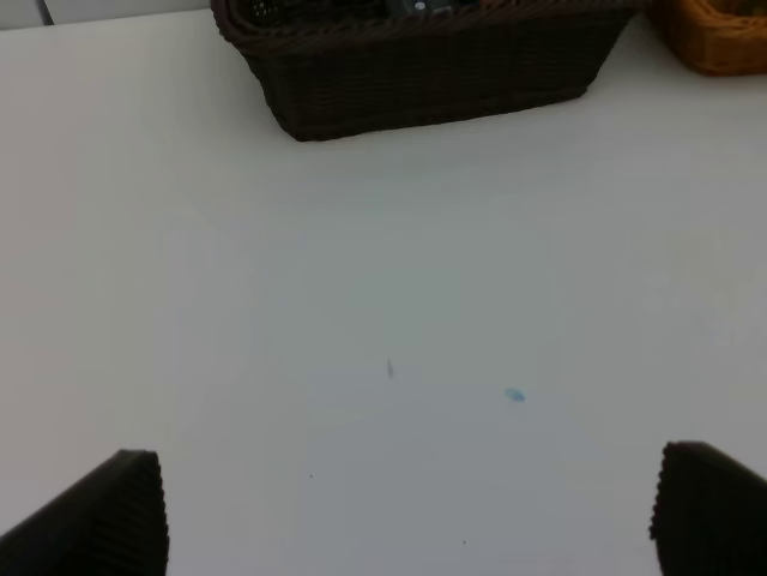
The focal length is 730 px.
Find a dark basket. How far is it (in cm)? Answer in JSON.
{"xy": [342, 69], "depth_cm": 49.3}
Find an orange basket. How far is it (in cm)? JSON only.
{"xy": [717, 42], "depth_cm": 56.5}
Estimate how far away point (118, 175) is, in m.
0.544
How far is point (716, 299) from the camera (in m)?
0.469
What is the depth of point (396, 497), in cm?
38.7
